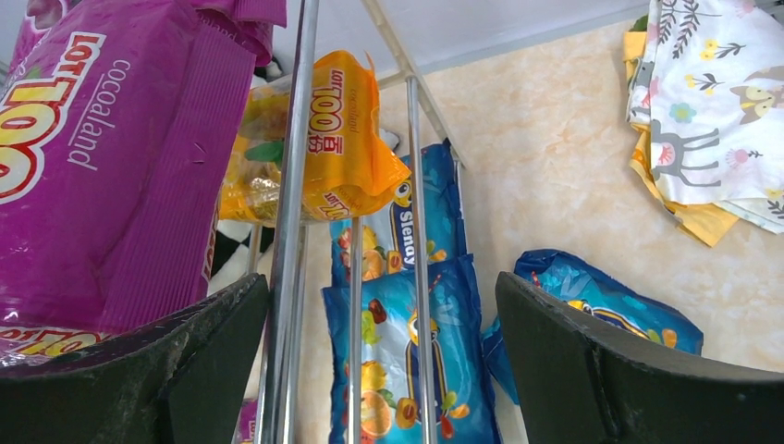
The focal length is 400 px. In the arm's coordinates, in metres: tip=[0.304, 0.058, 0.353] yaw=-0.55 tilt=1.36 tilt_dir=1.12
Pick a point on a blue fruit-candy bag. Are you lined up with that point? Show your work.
Blue fruit-candy bag: pixel (557, 270)
Where the gripper would land if lowered straight down: (514, 376)
Error right in the picture ≈ 0.062 m
Error up in the picture ≈ 0.091 m
Picture right, in the arm's axes = (cos(yaw), sin(yaw)) = (cos(-0.55), sin(-0.55)) = (0.853, -0.523)
Picture up, in the arm's axes = (-sin(yaw), cos(yaw)) = (0.523, 0.853)
Move = error right × picture right + error up × picture up = 0.062 × (0.853, -0.523) + 0.091 × (0.523, 0.853) = (0.100, 0.045) m
Goal = tip + move = (0.304, 0.058) + (0.100, 0.045) = (0.404, 0.103) m
Distance to move = √(0.100² + 0.045²) = 0.110 m
Lined up (within 0.02 m)? 0.110 ≥ 0.02, so no
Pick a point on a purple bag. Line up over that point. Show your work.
Purple bag: pixel (121, 111)
Where the gripper would land if lowered straight down: (514, 376)
Error right in the picture ≈ -0.059 m
Error up in the picture ≈ 0.041 m
Picture right, in the arm's axes = (cos(yaw), sin(yaw)) = (cos(-0.55), sin(-0.55)) = (0.853, -0.523)
Picture up, in the arm's axes = (-sin(yaw), cos(yaw)) = (0.523, 0.853)
Move = error right × picture right + error up × picture up = -0.059 × (0.853, -0.523) + 0.041 × (0.523, 0.853) = (-0.029, 0.066) m
Goal = tip + move = (0.304, 0.058) + (-0.029, 0.066) = (0.275, 0.124) m
Distance to move = √((-0.029)² + 0.066²) = 0.072 m
Already lined up (within 0.02 m)? 0.072 ≥ 0.02, so no
